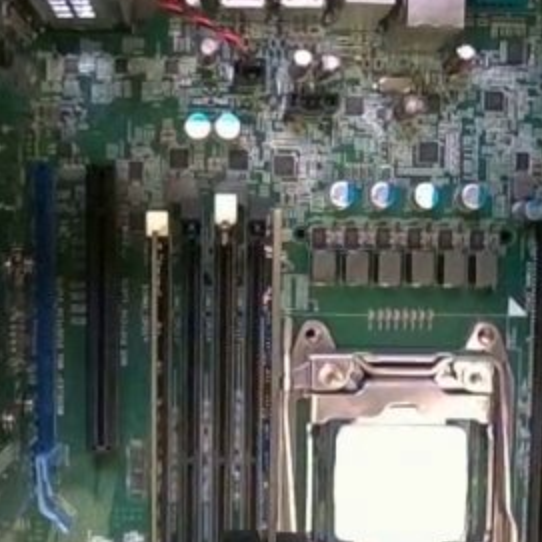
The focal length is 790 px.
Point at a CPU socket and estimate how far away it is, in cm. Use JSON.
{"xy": [397, 437], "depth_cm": 25.1}
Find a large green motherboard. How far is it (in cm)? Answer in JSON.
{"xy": [371, 197], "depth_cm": 24.7}
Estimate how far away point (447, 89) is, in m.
0.251
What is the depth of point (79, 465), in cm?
25.7
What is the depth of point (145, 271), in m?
0.253
